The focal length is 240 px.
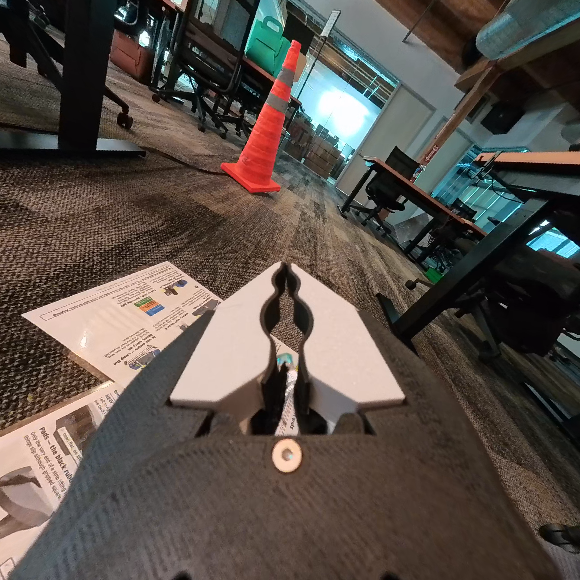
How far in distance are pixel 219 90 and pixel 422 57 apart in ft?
16.863

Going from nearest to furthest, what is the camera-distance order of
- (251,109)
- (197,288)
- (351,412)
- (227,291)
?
(351,412) < (197,288) < (227,291) < (251,109)

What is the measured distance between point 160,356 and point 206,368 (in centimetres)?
1.7

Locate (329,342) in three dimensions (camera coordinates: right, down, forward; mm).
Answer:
(13, 18, 82)

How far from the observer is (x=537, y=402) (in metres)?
1.277

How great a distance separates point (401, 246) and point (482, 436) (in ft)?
10.737

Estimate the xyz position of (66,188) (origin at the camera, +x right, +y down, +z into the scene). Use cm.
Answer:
(-54.2, -24.5, 58.9)

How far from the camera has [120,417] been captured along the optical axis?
6.0cm

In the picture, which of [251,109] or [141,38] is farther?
[251,109]

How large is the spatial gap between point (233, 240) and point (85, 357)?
0.589 meters

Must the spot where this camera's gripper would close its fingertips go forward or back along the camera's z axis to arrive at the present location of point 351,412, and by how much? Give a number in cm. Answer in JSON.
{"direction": "back", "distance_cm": 8.8}

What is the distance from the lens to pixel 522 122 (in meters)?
4.753

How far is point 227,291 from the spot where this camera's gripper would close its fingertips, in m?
0.495

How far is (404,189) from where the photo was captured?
260.8 cm

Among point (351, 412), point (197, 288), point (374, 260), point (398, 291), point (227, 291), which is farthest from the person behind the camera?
point (374, 260)

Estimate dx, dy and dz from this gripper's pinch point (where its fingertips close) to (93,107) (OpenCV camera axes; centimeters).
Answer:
(-55.8, -50.5, 53.9)

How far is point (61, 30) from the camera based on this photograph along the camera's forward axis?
2245mm

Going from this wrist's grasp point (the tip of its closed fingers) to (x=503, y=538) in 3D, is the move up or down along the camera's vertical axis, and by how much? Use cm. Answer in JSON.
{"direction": "down", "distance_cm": 5.7}

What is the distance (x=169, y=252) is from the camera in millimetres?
617

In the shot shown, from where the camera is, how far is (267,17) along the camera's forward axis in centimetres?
201.1

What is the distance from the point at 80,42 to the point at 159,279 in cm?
62.0

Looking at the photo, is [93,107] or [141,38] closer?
[93,107]

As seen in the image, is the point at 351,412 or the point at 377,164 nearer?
the point at 351,412

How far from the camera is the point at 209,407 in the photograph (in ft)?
0.207

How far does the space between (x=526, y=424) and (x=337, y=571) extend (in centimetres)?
145.3

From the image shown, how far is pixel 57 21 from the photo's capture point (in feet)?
7.160

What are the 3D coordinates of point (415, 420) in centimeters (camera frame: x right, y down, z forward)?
(3.1, 3.2, 6.0)
